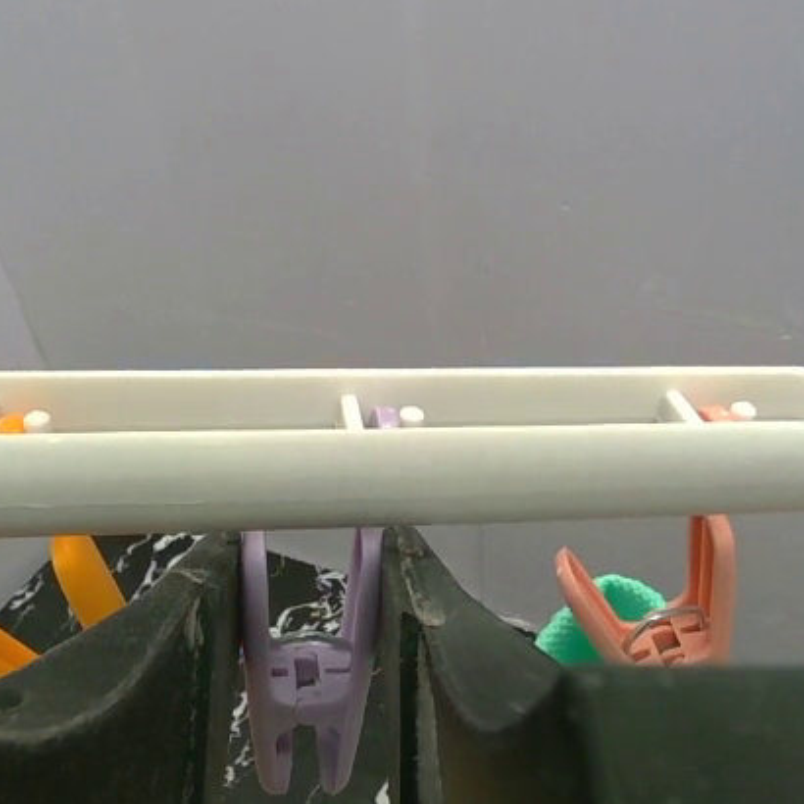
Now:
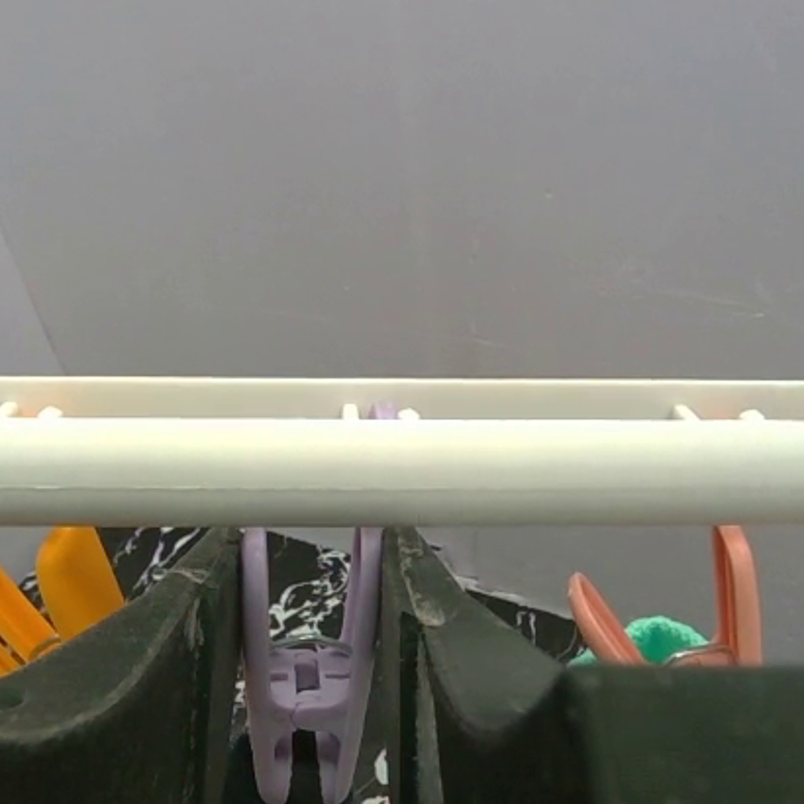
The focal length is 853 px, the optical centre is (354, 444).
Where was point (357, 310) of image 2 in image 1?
[361, 326]
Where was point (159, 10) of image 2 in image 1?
[158, 12]
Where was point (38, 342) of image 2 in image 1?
[27, 354]
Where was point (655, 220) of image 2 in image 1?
[678, 236]
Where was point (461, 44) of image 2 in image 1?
[476, 50]
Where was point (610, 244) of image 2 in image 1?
[629, 260]
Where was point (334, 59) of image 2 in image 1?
[341, 65]
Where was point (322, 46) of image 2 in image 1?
[329, 50]
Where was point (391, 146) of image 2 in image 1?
[399, 156]
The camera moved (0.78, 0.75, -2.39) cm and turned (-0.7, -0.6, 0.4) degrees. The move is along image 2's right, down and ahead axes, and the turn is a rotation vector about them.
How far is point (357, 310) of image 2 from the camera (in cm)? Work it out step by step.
Match in image 1: (361, 326)
Lens distortion: small
With the camera's turn undone = (361, 326) rotated by (0.7, 0.6, -0.4) degrees = (369, 315)
Disparity in x = 369 - 357 = 12 px
Pixels from centre = 369 - 354 = 15 px
Depth = (focal length * move right - pixels from centre * move ahead) / disparity = (853 * 0.78 - 15 * (-2.39)) / 12 = (665.34 - (-35.85)) / 12 = 701.19 / 12 = 58.4 cm
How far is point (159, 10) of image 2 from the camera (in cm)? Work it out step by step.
Match in image 1: (158, 12)
Lens distortion: small
With the camera's turn undone = (158, 12) rotated by (0.7, 0.6, -0.4) degrees = (163, 1)
Disparity in y = 1 - 10 = -9 px, too small to triangulate
Depth ≈ 51.1 cm
